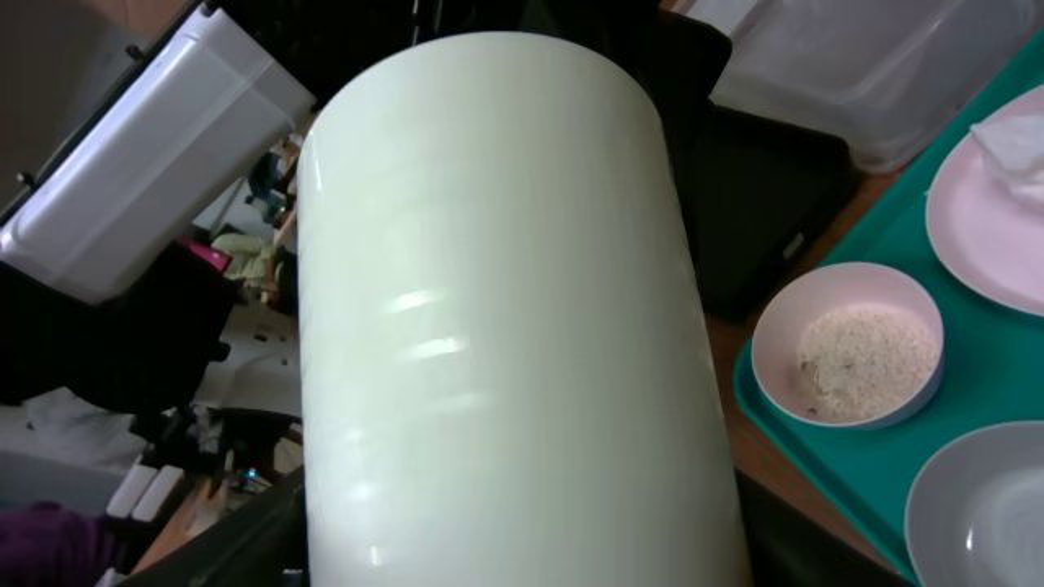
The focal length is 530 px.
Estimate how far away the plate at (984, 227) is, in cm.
34.8
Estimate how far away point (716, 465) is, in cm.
7.2
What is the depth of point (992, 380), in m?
0.324
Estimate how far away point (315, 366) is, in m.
0.078
